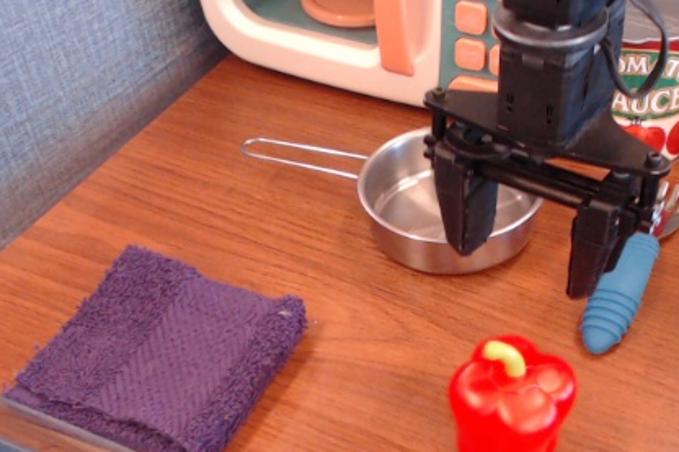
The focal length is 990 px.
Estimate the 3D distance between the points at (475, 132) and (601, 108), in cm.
5.0
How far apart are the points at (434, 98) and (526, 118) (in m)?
0.046
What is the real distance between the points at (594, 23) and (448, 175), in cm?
8.8
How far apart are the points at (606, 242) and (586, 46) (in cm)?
7.1
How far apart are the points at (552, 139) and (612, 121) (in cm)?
3.0
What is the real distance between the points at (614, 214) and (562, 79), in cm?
5.3
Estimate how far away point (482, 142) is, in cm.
39.8
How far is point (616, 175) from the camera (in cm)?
36.7
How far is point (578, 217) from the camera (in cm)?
36.9
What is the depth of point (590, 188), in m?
0.373
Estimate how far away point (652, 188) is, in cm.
35.8
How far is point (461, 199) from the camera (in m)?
0.399
